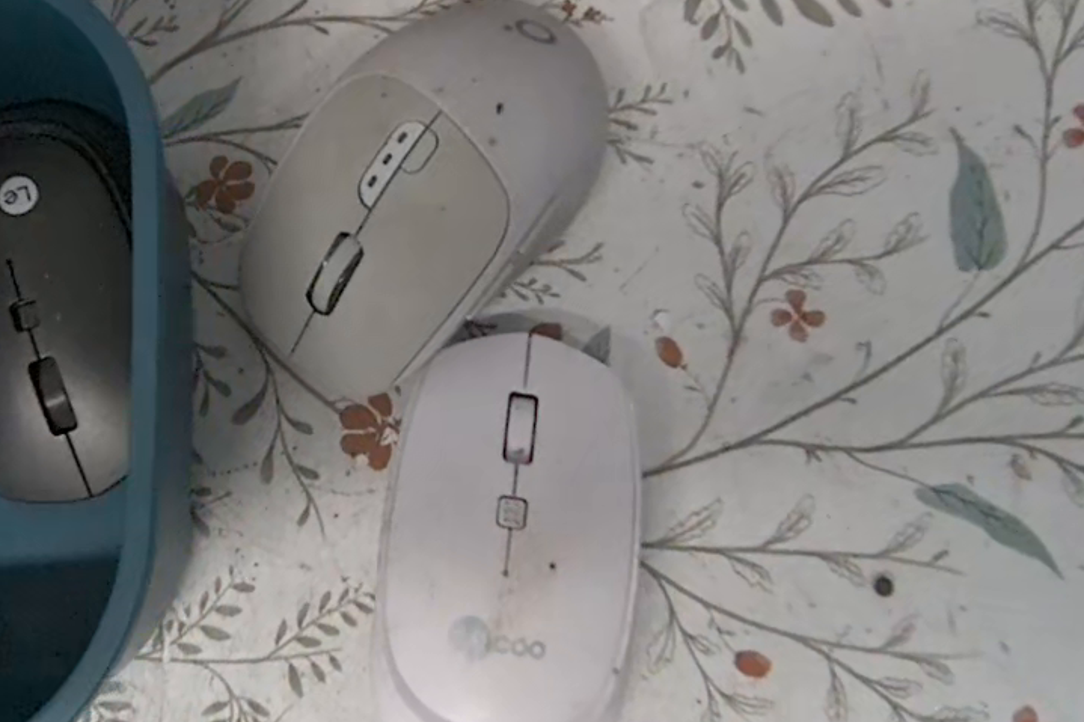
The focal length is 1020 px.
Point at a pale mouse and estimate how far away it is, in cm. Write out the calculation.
Location: (513, 486)
Endpoints: (381, 554), (635, 580)
Span in pixels = √((635 - 381)² + (580 - 554)²) = 255 px
Physical span ≈ 5.6 cm
Depth = focal length × physical span / span in pixels = 1020 × 5.6 / 255 = 22.4 cm
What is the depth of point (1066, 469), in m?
0.242
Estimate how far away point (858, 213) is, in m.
0.260
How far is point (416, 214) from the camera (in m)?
0.233
